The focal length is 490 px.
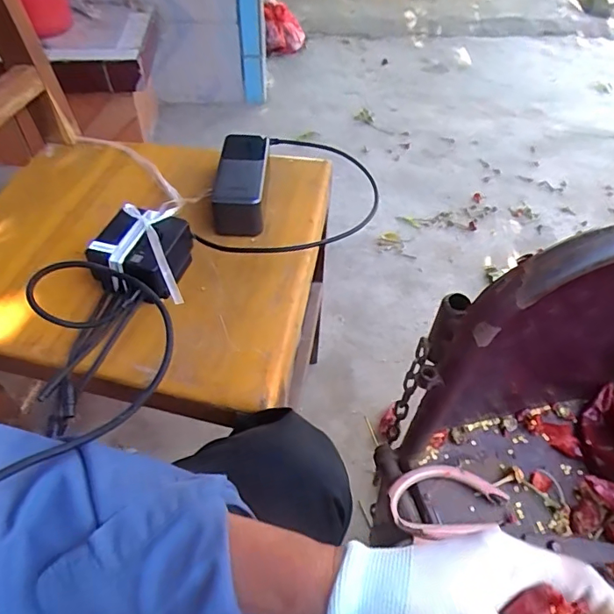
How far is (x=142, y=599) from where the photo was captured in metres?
0.28

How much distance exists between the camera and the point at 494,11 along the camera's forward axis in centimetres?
193.2

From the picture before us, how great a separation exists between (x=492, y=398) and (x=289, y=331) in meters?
0.19

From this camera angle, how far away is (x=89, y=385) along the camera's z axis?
44.5 cm

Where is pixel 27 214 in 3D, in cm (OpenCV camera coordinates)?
(-31.0, -10.3, 54.2)

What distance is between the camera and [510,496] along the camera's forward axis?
37.9 centimetres

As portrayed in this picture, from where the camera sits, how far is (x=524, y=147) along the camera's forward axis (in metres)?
1.45

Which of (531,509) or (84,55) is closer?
(531,509)

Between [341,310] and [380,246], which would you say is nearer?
[341,310]

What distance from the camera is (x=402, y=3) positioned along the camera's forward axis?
1847 millimetres

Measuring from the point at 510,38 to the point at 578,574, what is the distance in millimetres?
2074

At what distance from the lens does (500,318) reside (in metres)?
0.26

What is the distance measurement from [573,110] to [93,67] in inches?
56.59

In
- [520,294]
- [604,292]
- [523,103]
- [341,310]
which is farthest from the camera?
[523,103]

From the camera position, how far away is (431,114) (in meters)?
1.54

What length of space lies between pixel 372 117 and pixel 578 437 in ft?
4.20

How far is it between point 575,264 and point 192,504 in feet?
0.82

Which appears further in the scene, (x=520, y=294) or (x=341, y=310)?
(x=341, y=310)

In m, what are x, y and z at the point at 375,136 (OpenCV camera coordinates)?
(0.205, -0.508, 1.458)

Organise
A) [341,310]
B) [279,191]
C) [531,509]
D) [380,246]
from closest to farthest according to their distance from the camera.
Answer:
[531,509]
[279,191]
[341,310]
[380,246]

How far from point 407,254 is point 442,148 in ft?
1.54

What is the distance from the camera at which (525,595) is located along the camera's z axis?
0.772 ft

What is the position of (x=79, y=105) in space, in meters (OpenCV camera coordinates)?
(-0.568, -0.503, 1.222)
